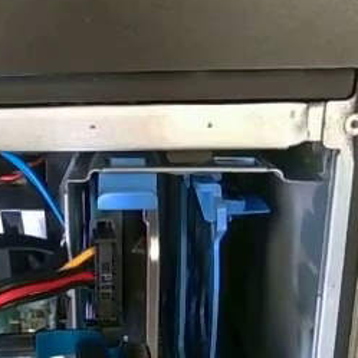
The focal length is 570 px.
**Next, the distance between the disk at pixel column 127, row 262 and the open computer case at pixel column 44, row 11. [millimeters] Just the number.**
76

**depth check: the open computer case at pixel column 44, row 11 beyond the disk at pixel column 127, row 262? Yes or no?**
No.

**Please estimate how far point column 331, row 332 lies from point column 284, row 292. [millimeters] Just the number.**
47

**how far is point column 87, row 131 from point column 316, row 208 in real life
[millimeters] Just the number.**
73

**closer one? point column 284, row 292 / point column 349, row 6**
point column 349, row 6

